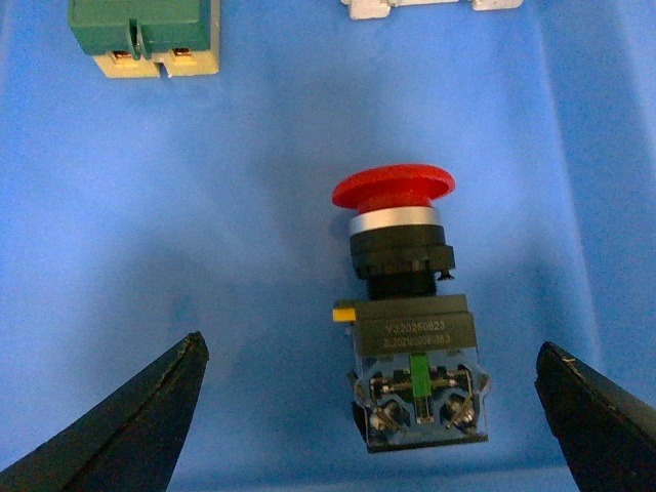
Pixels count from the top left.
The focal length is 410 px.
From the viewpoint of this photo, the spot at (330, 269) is 5.6 in away.
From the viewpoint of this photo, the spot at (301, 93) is 6.3 in away.
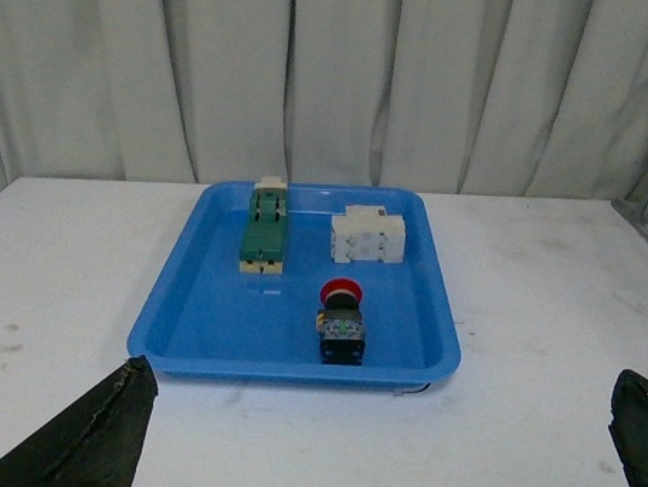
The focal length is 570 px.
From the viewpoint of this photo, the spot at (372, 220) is 23.7 in away.
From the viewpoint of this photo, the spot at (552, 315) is 21.1 in away.
